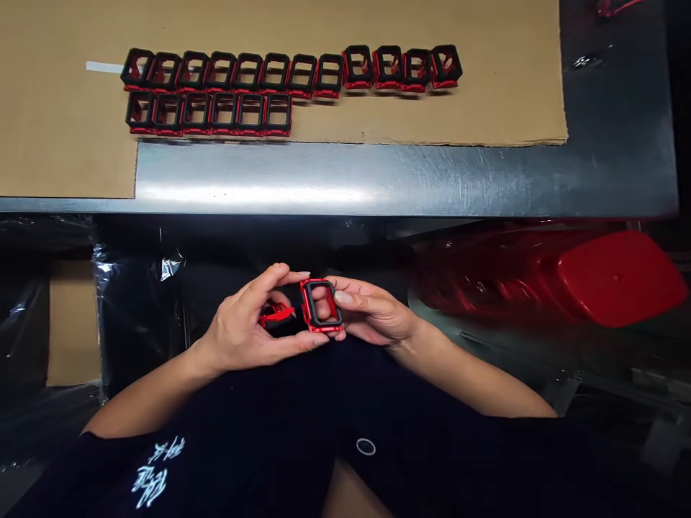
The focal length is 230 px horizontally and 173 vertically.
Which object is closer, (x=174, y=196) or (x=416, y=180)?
(x=174, y=196)

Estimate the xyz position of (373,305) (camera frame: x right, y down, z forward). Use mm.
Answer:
(22, 56, 222)

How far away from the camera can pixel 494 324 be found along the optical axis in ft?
4.49

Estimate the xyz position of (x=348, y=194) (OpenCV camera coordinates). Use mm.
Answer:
(2, -107, 293)

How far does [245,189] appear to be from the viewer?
0.832 feet

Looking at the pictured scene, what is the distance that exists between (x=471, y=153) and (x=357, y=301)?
0.989 ft

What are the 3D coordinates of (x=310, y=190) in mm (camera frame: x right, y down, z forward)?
(-44, -113, 278)

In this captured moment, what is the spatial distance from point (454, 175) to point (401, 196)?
0.258ft

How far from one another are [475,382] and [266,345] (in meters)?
0.22

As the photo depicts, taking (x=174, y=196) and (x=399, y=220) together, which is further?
(x=399, y=220)

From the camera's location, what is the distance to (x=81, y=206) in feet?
0.63

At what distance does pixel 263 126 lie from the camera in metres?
0.24

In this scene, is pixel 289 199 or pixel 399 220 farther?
pixel 399 220

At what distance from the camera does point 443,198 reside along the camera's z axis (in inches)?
12.99

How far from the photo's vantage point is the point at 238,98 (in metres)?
0.23

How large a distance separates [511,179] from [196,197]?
402 mm

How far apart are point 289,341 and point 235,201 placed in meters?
0.21

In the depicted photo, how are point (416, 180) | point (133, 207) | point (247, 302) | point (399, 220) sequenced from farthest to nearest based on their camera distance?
1. point (399, 220)
2. point (416, 180)
3. point (133, 207)
4. point (247, 302)

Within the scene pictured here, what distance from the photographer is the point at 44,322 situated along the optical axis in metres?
0.44

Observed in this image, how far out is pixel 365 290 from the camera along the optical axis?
262 millimetres

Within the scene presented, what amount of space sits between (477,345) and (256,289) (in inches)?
59.81

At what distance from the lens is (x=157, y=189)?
0.728 feet

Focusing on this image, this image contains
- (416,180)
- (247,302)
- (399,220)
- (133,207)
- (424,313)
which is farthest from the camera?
(424,313)
